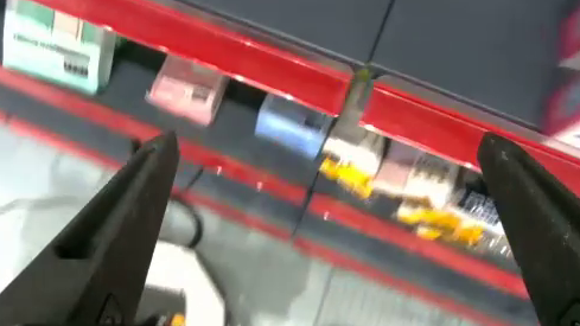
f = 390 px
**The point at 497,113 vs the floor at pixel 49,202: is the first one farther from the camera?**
no

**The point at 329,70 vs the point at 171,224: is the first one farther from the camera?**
no

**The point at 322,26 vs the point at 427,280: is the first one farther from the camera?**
no

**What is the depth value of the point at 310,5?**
about 286 mm

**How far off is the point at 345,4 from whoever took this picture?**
about 287 mm

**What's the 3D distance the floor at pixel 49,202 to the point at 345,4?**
about 1148 mm

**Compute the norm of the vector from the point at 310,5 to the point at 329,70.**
about 54 mm

